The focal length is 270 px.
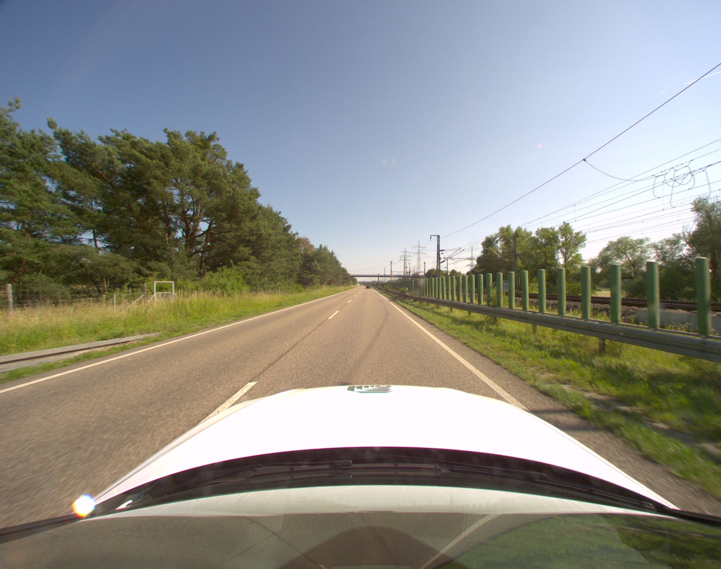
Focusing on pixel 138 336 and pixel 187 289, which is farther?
pixel 187 289

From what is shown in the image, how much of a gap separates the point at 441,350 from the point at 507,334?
2627 millimetres

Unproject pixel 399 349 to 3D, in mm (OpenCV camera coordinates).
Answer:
(805, 1550, 6315)

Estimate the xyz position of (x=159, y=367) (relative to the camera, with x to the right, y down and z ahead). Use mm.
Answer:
(-3966, 1610, 5197)

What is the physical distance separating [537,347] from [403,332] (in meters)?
3.65

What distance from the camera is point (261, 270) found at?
29.7m

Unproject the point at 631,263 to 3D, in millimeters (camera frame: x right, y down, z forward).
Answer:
(44922, -3220, 45575)

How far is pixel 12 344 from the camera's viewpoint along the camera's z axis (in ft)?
21.5

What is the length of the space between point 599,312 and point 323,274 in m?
54.5

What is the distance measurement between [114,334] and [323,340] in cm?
666

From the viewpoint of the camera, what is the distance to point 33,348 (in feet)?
22.5

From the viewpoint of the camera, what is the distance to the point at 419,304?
19195mm

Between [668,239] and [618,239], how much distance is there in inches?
382

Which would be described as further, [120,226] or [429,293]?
[120,226]

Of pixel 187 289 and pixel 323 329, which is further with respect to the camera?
pixel 187 289

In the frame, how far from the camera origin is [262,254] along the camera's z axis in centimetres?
3106

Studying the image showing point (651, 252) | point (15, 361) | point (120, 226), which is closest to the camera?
point (15, 361)

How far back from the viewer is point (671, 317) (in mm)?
12128

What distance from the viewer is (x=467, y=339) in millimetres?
7292

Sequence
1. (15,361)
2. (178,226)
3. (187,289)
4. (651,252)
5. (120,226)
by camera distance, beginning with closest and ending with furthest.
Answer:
1. (15,361)
2. (187,289)
3. (120,226)
4. (178,226)
5. (651,252)

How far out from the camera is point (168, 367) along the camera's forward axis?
17.1ft

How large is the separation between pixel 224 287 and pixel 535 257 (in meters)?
62.5

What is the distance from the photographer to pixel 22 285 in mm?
16949
